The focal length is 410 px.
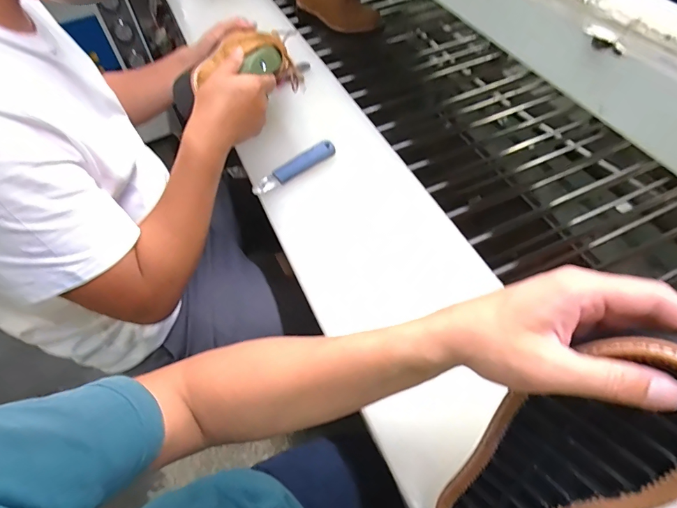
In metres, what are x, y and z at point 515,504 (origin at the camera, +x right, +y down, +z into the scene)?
(0.137, 0.195, 0.315)

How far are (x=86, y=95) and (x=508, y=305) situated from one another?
0.661m

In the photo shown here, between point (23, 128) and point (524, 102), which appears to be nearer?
point (23, 128)

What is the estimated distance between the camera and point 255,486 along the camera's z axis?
0.517m

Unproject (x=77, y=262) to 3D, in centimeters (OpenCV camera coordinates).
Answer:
(-27.7, 0.9, 43.0)

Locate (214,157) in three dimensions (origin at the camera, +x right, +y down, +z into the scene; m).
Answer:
(-0.156, -0.122, 0.510)

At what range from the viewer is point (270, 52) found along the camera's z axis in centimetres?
59.5

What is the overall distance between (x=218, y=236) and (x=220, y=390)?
469 millimetres

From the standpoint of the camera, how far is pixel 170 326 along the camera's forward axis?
2.129 ft

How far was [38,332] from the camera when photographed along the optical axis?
1.917 feet

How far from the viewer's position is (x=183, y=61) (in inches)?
27.74

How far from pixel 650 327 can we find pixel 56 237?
19.92 inches

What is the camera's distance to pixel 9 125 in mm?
373

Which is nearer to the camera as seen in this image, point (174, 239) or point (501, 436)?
point (501, 436)

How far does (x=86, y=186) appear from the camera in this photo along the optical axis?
0.444m

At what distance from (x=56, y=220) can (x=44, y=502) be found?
10.92 inches

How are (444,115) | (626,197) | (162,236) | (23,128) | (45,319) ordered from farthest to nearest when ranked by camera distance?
(444,115) > (626,197) > (45,319) > (162,236) > (23,128)

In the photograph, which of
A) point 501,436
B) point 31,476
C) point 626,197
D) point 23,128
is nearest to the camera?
point 31,476

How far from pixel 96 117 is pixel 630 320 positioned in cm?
76.8

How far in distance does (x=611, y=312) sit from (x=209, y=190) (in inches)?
17.29

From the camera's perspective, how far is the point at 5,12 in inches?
20.89

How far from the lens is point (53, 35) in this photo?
49.6 cm
